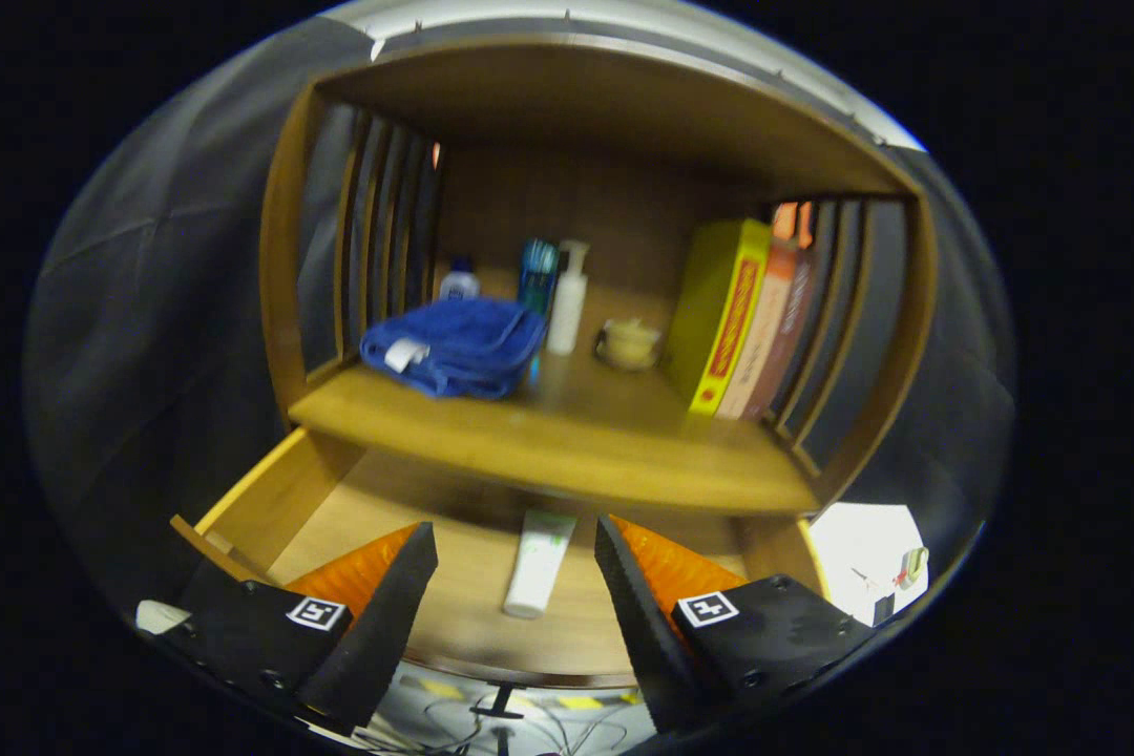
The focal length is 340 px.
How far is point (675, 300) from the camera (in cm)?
49.6
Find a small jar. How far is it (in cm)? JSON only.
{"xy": [628, 342], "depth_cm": 46.8}
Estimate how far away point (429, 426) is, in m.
0.305
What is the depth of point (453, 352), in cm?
34.9
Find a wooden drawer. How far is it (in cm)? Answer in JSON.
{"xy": [282, 503], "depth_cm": 26.0}
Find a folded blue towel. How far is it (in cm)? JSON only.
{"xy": [456, 345], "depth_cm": 35.2}
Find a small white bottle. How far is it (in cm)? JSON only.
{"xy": [460, 280], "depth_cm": 50.4}
